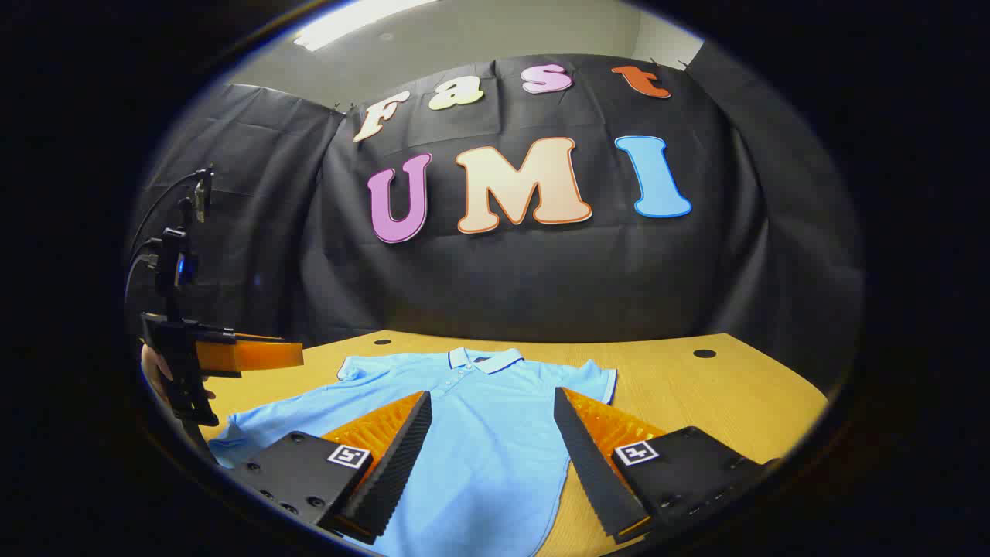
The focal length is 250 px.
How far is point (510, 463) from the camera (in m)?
0.185
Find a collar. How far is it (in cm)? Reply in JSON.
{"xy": [462, 357], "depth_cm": 51.8}
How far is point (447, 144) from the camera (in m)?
0.671
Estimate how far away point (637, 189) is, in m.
0.532
